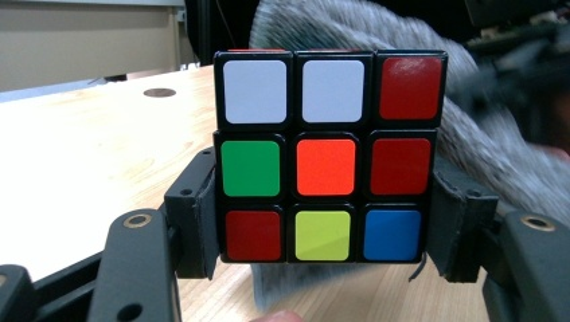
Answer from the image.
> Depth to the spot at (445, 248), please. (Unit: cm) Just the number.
7.3
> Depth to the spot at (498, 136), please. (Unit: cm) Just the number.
12.9
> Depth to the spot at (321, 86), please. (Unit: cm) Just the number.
7.6
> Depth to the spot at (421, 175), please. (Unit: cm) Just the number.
8.1
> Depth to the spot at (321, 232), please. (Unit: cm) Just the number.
8.6
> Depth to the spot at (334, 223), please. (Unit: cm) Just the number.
8.5
